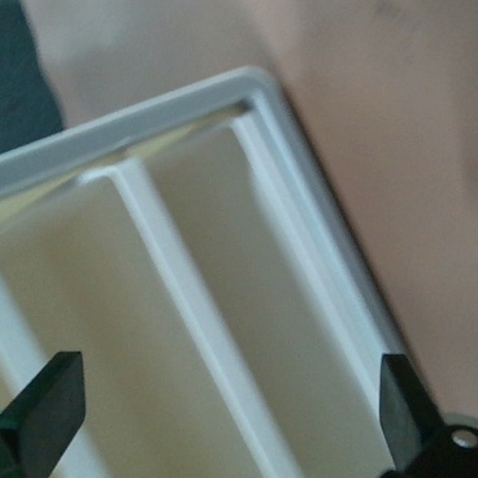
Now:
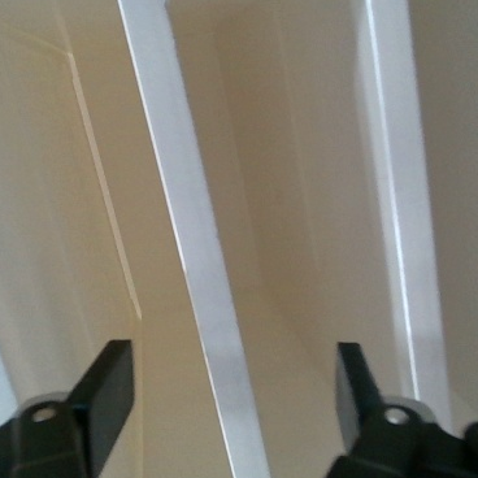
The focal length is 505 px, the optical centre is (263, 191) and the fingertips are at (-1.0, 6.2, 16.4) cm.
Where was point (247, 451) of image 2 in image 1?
out of view
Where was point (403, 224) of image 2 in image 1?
[221, 363]
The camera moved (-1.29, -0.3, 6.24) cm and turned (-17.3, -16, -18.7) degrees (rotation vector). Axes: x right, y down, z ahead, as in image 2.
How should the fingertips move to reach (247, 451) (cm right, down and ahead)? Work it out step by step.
Same point in image 1: out of view, so can't triangulate
Estimated depth ≈ 15.5 cm
Right of the camera = (x - centre x) * depth / focal length = (247 - 263) * 15.5 / 505 = -0.5 cm
Down from the camera = (y - centre y) * depth / focal length = (451 - 191) * 15.5 / 505 = 8.0 cm
From the fingertips = (right, down, depth) - fingertips = (-0.5, 8.0, 15.5) - (-1.0, 6.2, 16.4) = (0.5, 1.8, -0.9) cm
Between the fingers? maybe
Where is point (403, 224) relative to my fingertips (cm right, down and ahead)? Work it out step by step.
Same point in image 1: (221, 363)
Lens distortion: small
Without the rotation = (221, 363) rotated by (17.3, 16, 18.7) degrees = (334, 208)
Disparity in x = 334 - 403 = -69 px
Pixels from centre = 334 - 263 = 71 px
Depth = (focal length * move right - pixels from centre * move ahead) / disparity = (505 * (-1.29) - 71 * 6.24) / (-69) = (-651.45 - 443.04) / (-69) = -1094.49 / (-69) = 15.9 cm
Right of the camera = (x - centre x) * depth / focal length = (403 - 263) * 15.9 / 505 = 4.4 cm
Down from the camera = (y - centre y) * depth / focal length = (224 - 191) * 15.9 / 505 = 1.0 cm
From the fingertips = (right, down, depth) - fingertips = (4.4, 1.0, 15.9) - (-1.0, 6.2, 16.4) = (5.4, -5.2, -0.5) cm
Between the fingers? no
